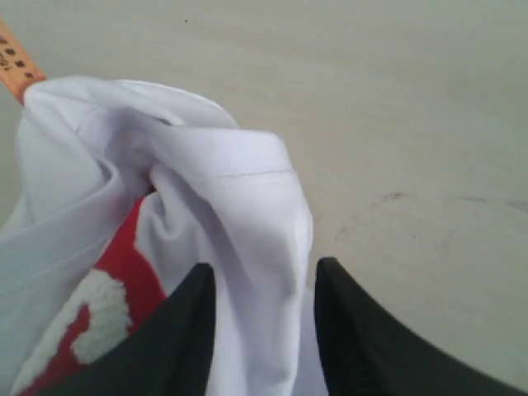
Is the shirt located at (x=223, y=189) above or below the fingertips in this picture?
The shirt located at (x=223, y=189) appears above the fingertips in the picture.
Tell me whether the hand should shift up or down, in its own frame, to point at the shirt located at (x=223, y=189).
You'd move up.
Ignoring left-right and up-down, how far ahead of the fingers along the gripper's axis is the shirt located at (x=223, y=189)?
The shirt located at (x=223, y=189): 2.8 cm.
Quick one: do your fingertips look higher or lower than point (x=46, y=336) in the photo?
The fingertips are higher in the photo.
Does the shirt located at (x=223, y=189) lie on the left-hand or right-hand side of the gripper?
Pretty sure it's left.
